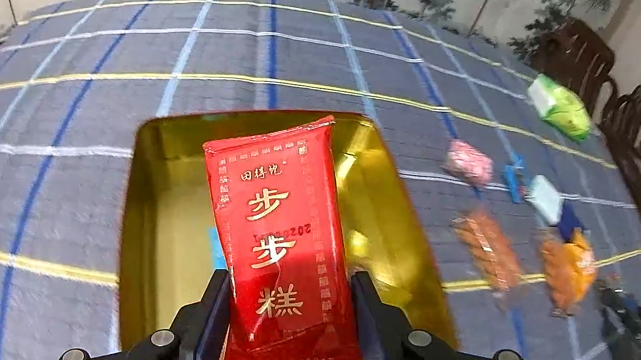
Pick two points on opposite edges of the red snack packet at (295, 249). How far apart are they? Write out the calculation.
Real size ≈ 4.0 cm
Edges: (225, 258), (343, 244)
Apparent size = sqrt((343 - 225)^2 + (258 - 244)^2) = 119 px
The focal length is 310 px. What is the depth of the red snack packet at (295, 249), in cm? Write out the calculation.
Distance from the camera = focal length * real size / apparent size = 310 * 4.0 / 119 = 10.4 cm
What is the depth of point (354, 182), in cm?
25.6
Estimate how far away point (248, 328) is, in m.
0.096
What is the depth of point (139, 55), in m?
0.311
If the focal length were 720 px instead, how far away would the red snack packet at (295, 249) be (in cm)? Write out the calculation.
Distance from the camera = focal length * real size / apparent size = 720 * 4.0 / 119 = 24.2 cm
